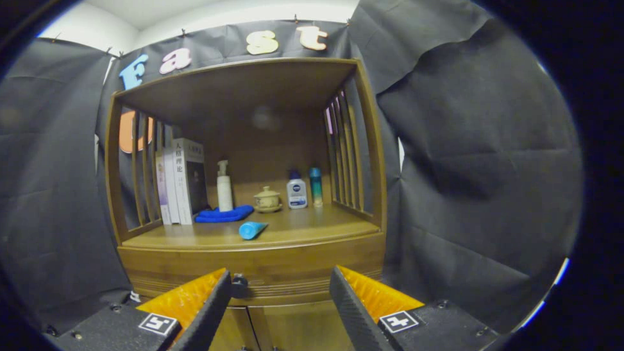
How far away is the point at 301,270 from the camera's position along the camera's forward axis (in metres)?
0.312

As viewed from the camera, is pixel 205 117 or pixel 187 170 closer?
pixel 187 170

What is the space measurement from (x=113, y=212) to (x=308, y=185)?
1.867 feet

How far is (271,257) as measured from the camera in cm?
30.6

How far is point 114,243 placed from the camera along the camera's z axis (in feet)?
2.317

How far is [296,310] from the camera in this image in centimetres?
30.0

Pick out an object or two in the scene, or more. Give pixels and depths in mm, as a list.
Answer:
- drawer [275, 270]: 305 mm
- pump bottle [224, 187]: 591 mm
- lidded jar [267, 199]: 585 mm
- counter [307, 228]: 404 mm
- cabinet [250, 264]: 298 mm

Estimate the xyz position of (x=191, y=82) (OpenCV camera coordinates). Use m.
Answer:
(-0.245, -0.237, 0.342)

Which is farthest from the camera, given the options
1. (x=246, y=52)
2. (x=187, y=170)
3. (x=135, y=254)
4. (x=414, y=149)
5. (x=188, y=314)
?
(x=246, y=52)

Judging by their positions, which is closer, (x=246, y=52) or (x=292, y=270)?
(x=292, y=270)

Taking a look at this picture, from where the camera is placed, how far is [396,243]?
979 mm

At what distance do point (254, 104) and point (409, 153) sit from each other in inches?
29.62

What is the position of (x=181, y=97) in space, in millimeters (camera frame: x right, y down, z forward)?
(-310, -230, 399)

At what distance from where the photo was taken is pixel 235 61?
1017mm

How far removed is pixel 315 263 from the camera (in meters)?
0.318

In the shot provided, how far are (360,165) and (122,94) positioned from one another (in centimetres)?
57.5

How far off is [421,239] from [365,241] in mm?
640

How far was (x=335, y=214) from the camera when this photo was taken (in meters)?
0.522
